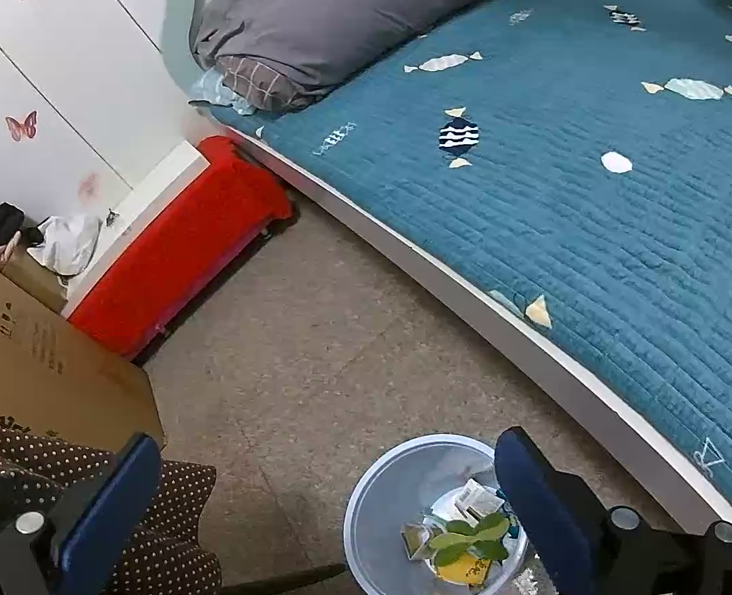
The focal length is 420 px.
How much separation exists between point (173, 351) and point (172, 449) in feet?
1.211

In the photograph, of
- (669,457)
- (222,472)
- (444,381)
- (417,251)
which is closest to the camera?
(669,457)

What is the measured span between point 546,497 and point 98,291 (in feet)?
4.366

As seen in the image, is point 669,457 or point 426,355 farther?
point 426,355

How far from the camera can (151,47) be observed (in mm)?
1103

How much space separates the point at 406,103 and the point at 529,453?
74.0 cm

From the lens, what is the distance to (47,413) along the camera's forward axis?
824 mm

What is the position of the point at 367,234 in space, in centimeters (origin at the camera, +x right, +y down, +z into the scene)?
(0.4, -11.1, 72.8)

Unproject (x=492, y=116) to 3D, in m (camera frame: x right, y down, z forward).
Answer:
(0.202, -0.283, 0.592)

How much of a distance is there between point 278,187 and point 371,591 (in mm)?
1162

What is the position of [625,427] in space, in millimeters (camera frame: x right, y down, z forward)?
(247, 117, 323)

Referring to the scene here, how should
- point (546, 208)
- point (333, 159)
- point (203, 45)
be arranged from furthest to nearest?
point (203, 45) > point (333, 159) > point (546, 208)

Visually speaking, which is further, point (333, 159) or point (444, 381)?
point (444, 381)

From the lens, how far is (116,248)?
3.666ft

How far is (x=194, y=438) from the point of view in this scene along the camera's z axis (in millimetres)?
1054

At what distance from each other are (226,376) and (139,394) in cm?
32.3

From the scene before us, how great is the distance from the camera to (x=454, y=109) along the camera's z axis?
0.645 meters

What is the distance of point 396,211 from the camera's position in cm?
56.9

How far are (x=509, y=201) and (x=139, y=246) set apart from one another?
1.064 metres

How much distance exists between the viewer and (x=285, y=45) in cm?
78.1

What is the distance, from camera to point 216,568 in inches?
14.97

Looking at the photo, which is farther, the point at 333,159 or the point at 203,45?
the point at 203,45

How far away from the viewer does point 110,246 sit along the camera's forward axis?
1.112m
